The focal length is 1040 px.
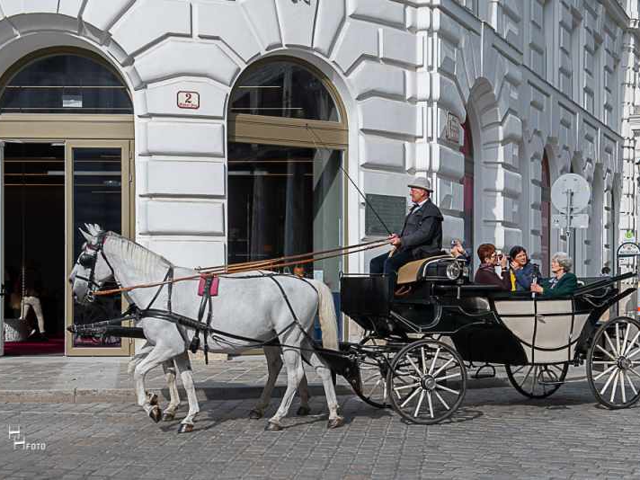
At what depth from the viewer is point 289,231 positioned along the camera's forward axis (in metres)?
15.8

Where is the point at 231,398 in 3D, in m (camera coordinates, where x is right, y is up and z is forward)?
(-0.97, -1.75, 11.50)

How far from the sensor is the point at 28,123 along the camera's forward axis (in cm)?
1455

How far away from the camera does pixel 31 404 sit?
1104 cm

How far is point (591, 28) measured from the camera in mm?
29549

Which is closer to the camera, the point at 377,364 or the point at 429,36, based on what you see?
the point at 377,364

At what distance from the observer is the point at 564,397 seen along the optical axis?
11.7m

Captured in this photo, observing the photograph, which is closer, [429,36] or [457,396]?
[457,396]

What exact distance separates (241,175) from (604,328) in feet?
21.0

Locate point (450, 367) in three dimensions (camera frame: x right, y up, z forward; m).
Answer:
(1.19, -1.16, 9.51)

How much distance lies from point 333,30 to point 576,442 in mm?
8436

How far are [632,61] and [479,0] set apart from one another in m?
16.8

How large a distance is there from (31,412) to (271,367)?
2548 mm

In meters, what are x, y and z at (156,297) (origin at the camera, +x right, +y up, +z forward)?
(-1.44, -0.50, 9.21)

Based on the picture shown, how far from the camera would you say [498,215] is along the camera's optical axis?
20.2 m

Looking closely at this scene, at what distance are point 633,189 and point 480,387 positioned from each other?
24.2m

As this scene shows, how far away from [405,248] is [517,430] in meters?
2.01

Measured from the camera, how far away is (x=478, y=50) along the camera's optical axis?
18.8 m

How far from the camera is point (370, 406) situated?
10.9 m

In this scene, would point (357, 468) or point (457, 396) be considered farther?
point (457, 396)

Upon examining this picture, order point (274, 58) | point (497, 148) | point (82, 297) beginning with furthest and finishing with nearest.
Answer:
point (497, 148), point (274, 58), point (82, 297)

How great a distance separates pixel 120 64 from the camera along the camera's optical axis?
14.3m

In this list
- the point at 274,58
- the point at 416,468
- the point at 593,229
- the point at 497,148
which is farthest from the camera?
the point at 593,229
